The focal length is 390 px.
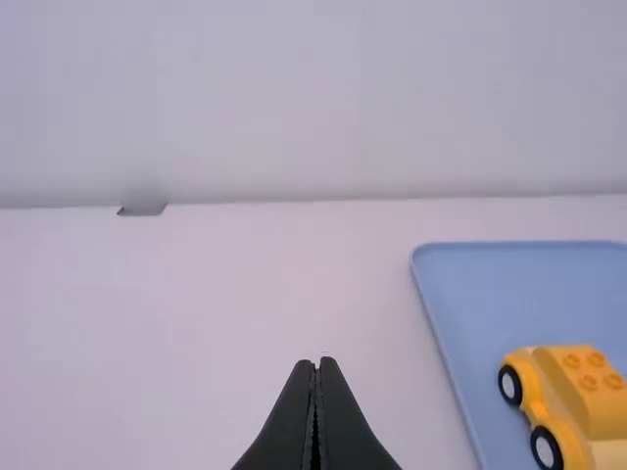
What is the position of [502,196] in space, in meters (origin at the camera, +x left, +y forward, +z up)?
(-0.294, 0.601, 0.068)

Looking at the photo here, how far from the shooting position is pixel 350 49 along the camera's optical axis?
48.5 centimetres

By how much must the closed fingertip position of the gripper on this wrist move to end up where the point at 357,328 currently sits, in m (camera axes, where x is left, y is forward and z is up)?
(-0.038, 0.262, -0.048)

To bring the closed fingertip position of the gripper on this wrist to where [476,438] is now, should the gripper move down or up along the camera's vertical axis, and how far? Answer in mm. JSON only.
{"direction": "down", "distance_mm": 101}

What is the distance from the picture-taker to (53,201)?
1.946 feet

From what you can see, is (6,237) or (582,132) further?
(582,132)

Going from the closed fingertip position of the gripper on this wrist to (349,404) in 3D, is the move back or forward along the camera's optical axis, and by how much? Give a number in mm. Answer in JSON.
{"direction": "back", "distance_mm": 26}

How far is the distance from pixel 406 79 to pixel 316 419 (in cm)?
51.2

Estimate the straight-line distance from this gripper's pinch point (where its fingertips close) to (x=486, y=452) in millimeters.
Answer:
226

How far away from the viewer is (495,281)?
1.332ft

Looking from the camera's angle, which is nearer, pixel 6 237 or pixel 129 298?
pixel 129 298

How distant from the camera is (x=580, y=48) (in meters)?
0.49

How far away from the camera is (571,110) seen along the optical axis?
531 mm

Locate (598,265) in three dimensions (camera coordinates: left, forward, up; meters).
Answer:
(-0.318, 0.427, -0.030)

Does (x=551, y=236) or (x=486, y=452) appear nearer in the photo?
(x=486, y=452)

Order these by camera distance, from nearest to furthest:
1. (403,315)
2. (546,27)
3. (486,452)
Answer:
(486,452) → (403,315) → (546,27)

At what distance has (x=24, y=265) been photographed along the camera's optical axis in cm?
44.5

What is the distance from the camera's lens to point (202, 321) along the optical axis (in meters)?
0.37

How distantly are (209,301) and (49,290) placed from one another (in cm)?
17.8

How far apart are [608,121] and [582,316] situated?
34.2 cm

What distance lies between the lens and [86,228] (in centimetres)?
51.5

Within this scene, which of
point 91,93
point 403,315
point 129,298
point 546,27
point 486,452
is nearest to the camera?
point 486,452

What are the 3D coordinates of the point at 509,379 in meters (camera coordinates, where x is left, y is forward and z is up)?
(-0.145, 0.284, -0.104)

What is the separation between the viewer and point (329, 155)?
0.56 meters

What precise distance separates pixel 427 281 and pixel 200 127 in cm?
36.9

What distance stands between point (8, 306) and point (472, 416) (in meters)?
0.44

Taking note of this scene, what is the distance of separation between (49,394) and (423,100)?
52.4cm
